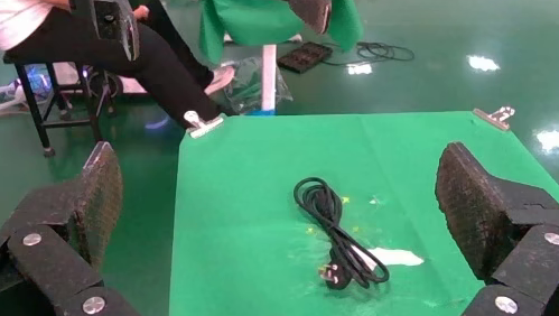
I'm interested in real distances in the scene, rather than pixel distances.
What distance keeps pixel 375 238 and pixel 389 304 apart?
102 millimetres

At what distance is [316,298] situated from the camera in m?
0.584

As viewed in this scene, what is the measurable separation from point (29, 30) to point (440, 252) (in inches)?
42.10

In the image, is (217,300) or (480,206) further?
(217,300)

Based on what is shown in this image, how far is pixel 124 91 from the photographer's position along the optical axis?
2059 mm

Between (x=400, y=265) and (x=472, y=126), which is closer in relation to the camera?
(x=400, y=265)

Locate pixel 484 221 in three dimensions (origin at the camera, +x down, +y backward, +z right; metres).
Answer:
(0.015, -0.123, 0.049)

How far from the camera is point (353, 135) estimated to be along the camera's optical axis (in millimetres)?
848

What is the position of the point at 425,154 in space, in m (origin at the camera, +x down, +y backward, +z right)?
(-0.008, -0.812, 0.235)

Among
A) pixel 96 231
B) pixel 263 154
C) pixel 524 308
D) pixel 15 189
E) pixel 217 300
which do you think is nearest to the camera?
pixel 524 308

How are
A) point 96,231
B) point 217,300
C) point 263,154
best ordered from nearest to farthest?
1. point 96,231
2. point 217,300
3. point 263,154

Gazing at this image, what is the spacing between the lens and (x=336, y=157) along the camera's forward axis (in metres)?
0.797

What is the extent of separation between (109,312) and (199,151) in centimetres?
72.5

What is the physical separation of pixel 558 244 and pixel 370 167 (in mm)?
684

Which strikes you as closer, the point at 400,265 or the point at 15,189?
the point at 400,265

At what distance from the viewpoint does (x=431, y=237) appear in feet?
2.186

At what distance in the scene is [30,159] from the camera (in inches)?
68.14

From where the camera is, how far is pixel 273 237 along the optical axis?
2.154ft

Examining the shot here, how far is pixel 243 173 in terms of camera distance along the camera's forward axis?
758 mm

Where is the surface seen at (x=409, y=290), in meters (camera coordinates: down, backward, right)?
(0.155, -0.598, 0.152)

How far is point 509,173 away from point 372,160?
8.18 inches

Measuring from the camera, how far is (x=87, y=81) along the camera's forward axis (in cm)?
168.0
